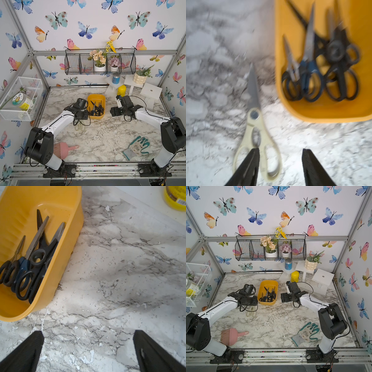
Distance and direction, both horizontal and vertical, from the gripper's aim to the smaller dark-handled scissors at (32, 263)? Answer in a sentence.
In the plane perpendicular to the gripper's axis, the tool must move to align with the smaller dark-handled scissors at (32, 263) by 9.7 centimetres left and 2.7 centimetres up.
Determine the axial distance between the fingertips and the smaller dark-handled scissors at (32, 263). Answer in a sentence.
The axial distance from the jaws to the smaller dark-handled scissors at (32, 263) is 11.7 centimetres.
